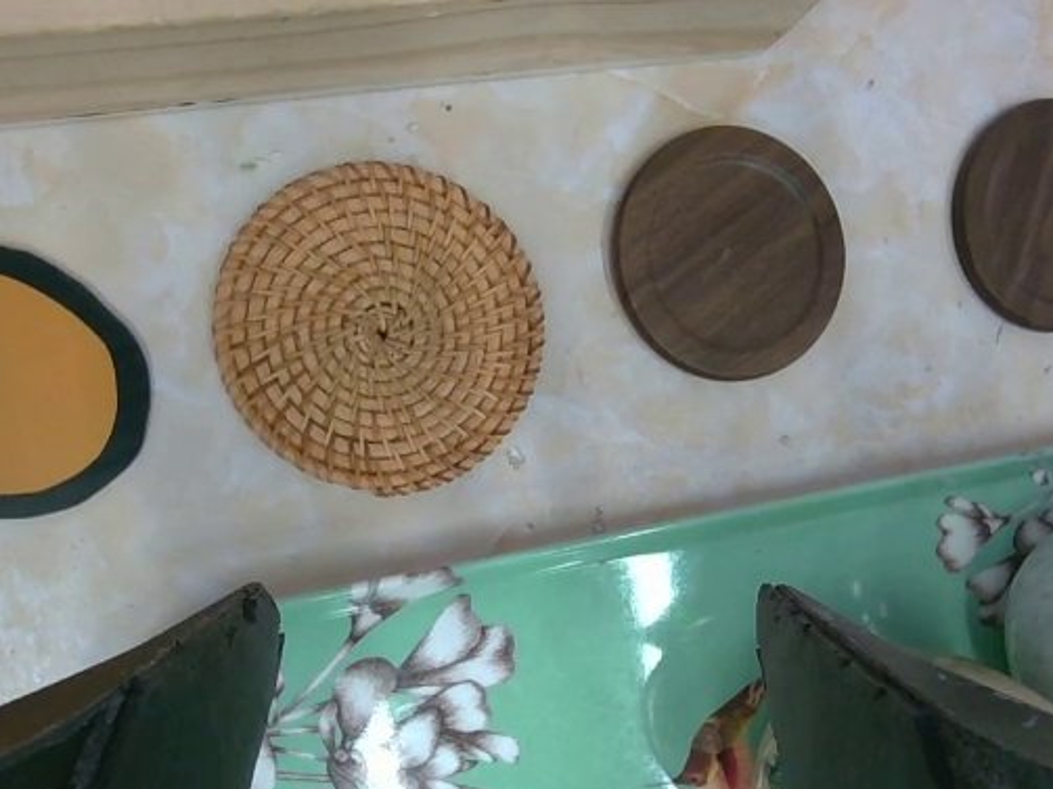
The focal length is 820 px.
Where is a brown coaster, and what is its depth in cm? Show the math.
Pixel: (727, 250)
Opposite edges: (674, 363), (783, 144)
Size in the image = sqrt((783 - 674)^2 + (363 - 144)^2) = 245 px
Real size: about 9.0 cm
Depth = focal length * real size / size in the image = 820 * 9.0 / 245 = 30.1 cm
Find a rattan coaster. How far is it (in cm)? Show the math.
Pixel: (379, 314)
Opposite edges: (222, 274), (534, 378)
Size in the image = sqrt((534 - 222)^2 + (378 - 274)^2) = 329 px
Real size: about 10.6 cm
Depth = focal length * real size / size in the image = 820 * 10.6 / 329 = 26.4 cm
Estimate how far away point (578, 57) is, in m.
0.27
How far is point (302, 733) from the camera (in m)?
0.27
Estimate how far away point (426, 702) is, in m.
0.28
